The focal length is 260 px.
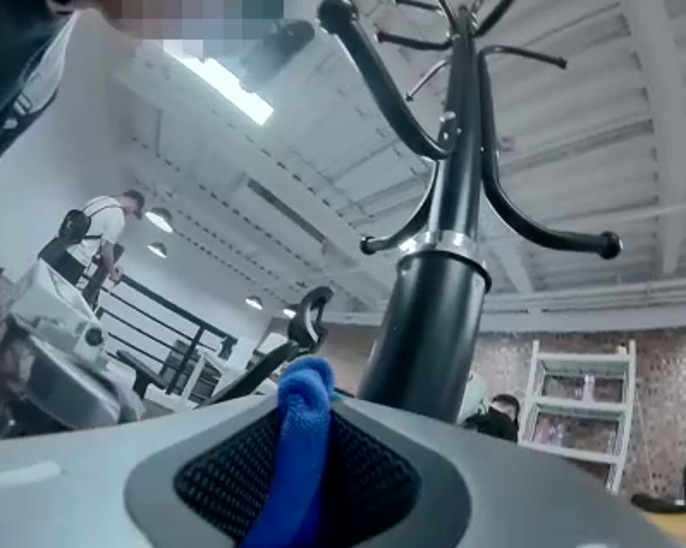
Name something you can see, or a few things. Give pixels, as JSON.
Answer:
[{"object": "pole", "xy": [430, 316]}, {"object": "cloth", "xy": [293, 507]}]

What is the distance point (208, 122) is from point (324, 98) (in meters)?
1.406

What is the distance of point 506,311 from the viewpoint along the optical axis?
3208 mm

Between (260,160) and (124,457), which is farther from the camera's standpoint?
(260,160)

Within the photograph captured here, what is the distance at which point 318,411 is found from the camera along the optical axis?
9.8 centimetres

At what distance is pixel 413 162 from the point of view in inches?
89.40

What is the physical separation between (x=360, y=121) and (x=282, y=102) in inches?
28.94

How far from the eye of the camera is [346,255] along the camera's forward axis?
3.820m

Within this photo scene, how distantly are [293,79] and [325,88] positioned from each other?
29.5 cm

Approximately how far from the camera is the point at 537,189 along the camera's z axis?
202.1 cm

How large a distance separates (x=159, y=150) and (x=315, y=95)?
2.689m

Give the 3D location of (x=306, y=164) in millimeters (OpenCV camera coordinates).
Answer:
(-372, -1199, 2670)

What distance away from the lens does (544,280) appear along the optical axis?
2933 mm

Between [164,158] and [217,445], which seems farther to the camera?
[164,158]

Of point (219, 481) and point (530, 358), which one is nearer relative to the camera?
point (219, 481)

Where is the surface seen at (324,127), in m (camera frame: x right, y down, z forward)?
(-0.148, -1.355, 2.215)

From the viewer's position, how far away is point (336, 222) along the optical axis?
3338mm

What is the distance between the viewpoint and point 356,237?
11.524ft
